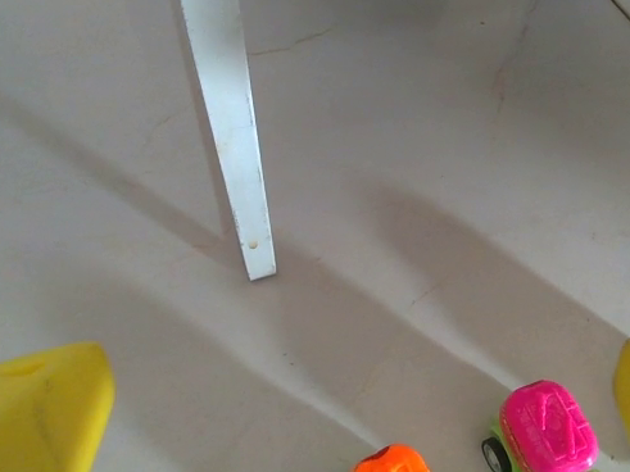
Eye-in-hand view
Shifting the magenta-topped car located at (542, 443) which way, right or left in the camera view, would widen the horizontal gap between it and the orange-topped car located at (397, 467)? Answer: right
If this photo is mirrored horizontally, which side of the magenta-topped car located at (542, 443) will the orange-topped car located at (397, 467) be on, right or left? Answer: right
